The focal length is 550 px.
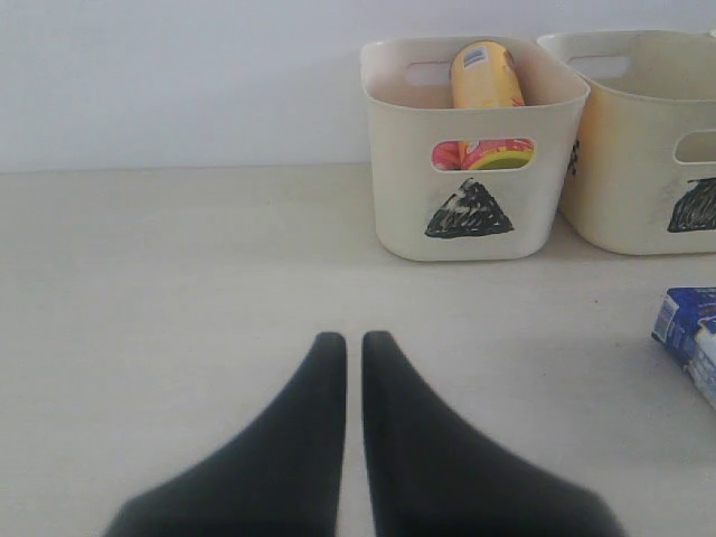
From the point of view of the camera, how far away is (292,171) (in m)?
0.684

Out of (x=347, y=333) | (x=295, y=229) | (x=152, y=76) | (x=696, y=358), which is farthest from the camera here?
(x=152, y=76)

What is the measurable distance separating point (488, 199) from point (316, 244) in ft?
0.574

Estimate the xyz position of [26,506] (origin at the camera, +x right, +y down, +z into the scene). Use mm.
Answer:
(-184, 147, 309)

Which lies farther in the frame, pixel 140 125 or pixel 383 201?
pixel 140 125

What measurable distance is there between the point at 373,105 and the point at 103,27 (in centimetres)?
35.6

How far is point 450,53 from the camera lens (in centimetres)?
61.4

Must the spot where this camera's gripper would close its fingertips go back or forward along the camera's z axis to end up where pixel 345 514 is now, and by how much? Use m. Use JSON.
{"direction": "forward", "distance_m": 0.179}

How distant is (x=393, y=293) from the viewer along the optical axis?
46.4 cm

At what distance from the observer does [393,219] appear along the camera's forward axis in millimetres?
479

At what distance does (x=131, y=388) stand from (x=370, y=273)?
21.3 cm

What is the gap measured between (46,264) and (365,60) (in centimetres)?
36.8

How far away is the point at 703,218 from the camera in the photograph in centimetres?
46.4

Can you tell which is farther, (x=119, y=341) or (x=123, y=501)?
(x=119, y=341)

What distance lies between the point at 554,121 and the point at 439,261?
0.516ft

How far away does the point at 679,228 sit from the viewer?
0.470m

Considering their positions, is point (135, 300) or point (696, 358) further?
point (135, 300)

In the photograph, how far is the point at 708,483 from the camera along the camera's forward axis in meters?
0.309

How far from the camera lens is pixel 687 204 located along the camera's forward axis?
17.85 inches

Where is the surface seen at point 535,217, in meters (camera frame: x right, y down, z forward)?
(0.152, -0.022, 0.467)

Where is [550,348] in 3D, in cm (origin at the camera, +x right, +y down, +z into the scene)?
(14.2, 7.6, 40.2)

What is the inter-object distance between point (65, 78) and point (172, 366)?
16.14 inches

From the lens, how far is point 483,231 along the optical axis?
47.0 centimetres

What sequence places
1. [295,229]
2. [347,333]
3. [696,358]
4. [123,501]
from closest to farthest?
[123,501]
[696,358]
[347,333]
[295,229]

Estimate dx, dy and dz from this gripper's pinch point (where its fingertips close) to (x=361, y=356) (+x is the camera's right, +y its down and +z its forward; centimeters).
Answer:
(-0.1, -1.1, -1.6)

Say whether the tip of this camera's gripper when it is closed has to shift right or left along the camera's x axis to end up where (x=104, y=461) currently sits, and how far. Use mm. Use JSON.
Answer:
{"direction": "left", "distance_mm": 152}

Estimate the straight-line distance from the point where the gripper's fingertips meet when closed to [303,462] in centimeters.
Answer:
5.4
